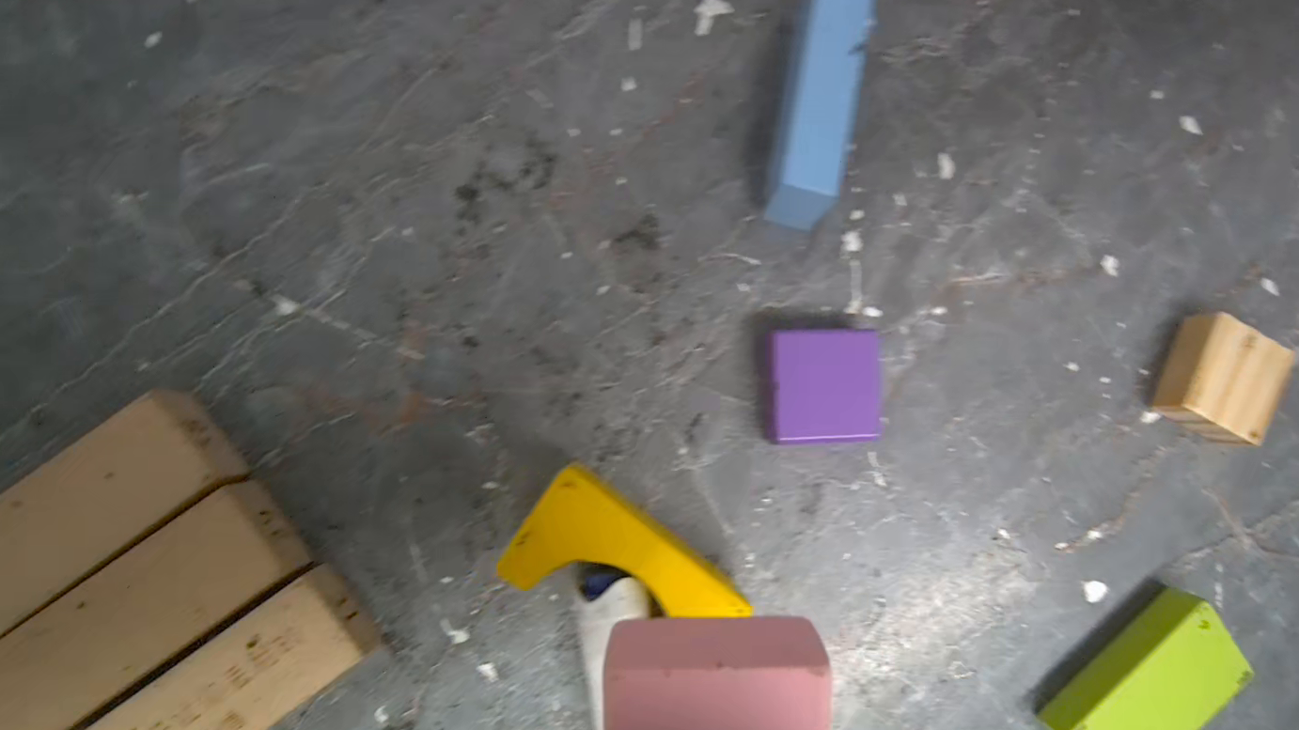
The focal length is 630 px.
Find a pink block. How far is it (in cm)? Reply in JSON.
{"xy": [716, 687], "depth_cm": 8.0}
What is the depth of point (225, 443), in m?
0.16
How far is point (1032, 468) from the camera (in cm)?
19.9
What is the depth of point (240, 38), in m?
0.16
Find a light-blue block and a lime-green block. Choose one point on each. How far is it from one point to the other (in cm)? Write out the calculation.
Light-blue block: at (836, 22), depth ~ 15.6 cm
Lime-green block: at (1162, 679), depth ~ 19.1 cm
Offset across the image ~ 19.5 cm
Depth offset = 19.1 - 15.6 = 3.5 cm
Straight-line distance = sqrt(offset across the image**2 + depth offset**2) = sqrt(19.5**2 + 3.5**2) = 19.8 cm
